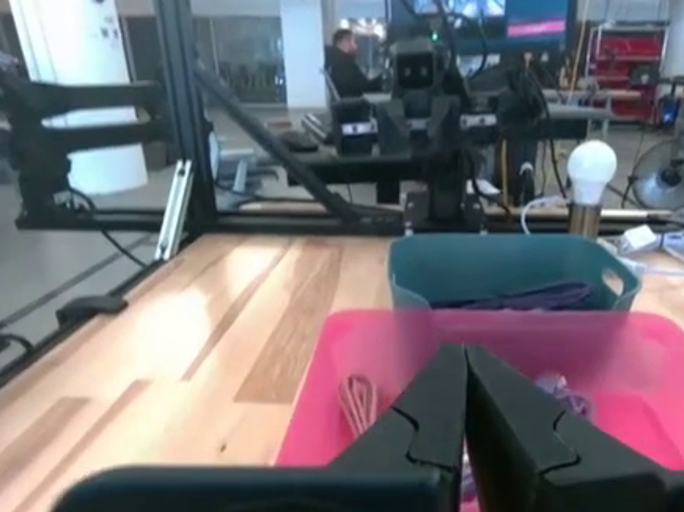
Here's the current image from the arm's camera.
Query: Determine whether the round bulb seen at [592, 165] is wider than 2 cm.
Result: Yes
Query: Calculate the distance from the pink bin seen at [672, 407] to the teal bin seen at [448, 267].
Result: 22.3 cm
